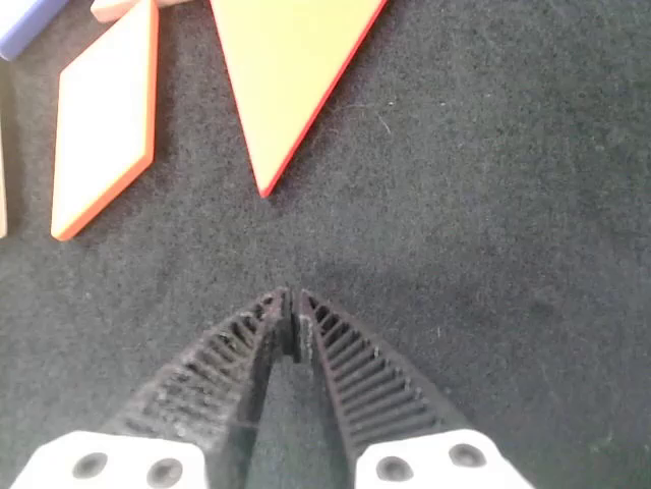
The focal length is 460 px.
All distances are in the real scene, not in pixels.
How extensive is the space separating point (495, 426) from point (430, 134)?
0.085 metres

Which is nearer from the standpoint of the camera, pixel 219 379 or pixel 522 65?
pixel 219 379

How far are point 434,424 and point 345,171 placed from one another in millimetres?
76

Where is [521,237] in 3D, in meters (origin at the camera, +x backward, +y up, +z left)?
(-0.135, 0.000, -0.059)

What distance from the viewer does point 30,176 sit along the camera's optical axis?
134 millimetres

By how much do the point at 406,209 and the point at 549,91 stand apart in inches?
2.21

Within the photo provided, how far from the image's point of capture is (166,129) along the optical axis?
136mm

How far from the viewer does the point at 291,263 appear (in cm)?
13.3

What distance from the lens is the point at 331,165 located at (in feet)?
0.446

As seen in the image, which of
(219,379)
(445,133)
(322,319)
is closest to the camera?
(219,379)

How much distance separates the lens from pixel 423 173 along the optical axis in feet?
0.448

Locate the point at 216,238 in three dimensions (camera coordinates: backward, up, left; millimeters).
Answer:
(-133, -1, 30)

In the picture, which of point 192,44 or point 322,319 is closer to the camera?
point 322,319

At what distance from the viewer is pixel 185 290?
0.132m

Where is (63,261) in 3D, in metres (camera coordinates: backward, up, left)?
(-0.132, -0.007, 0.073)

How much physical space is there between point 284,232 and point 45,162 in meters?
0.072

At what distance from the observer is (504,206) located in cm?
13.6

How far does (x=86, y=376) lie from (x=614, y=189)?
161 millimetres

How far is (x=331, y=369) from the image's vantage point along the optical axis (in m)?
0.097

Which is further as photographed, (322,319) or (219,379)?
(322,319)

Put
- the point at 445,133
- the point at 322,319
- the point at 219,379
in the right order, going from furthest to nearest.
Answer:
1. the point at 445,133
2. the point at 322,319
3. the point at 219,379

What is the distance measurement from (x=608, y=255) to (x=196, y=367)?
118 millimetres

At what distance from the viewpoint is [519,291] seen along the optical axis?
13.3cm
